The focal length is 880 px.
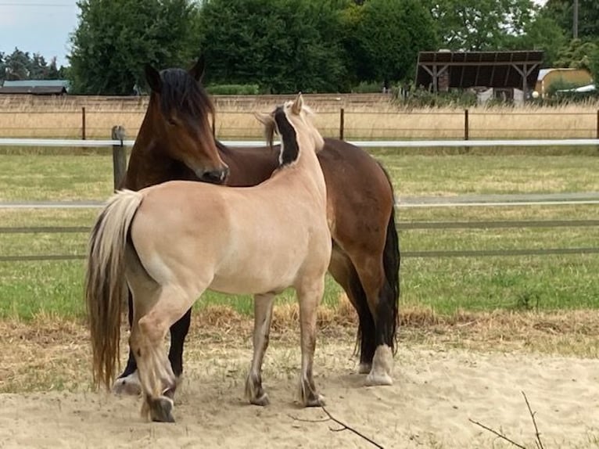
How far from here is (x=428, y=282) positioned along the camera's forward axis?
28.0ft

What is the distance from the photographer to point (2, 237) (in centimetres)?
1152

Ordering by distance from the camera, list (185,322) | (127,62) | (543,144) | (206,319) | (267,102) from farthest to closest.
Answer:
(127,62) > (267,102) > (543,144) > (206,319) > (185,322)

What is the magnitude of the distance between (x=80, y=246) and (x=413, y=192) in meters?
6.76

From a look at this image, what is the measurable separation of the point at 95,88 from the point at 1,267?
38.7 meters

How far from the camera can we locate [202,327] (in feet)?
23.2

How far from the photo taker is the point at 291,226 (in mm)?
4574

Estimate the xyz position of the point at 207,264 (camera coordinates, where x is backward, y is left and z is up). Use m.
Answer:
(-4.12, 0.43, -0.19)

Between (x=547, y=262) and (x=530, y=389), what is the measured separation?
4.61m

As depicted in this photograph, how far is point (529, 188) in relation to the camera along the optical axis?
51.6ft

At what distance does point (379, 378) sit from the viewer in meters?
5.51

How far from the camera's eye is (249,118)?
24.2 meters

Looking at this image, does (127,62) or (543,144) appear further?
(127,62)

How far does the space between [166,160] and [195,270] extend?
109 centimetres

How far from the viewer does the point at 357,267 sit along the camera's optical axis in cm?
559

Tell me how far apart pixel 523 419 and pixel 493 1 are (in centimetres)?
6760

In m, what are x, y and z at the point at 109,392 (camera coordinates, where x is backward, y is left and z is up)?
(-5.16, 1.11, -0.98)

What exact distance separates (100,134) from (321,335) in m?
17.8

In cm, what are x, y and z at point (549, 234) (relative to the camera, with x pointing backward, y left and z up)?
(-1165, -331, -13)

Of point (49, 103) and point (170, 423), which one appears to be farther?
point (49, 103)

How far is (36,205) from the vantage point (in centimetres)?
842

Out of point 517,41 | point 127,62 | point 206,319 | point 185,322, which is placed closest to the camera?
point 185,322

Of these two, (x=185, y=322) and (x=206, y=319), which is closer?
(x=185, y=322)
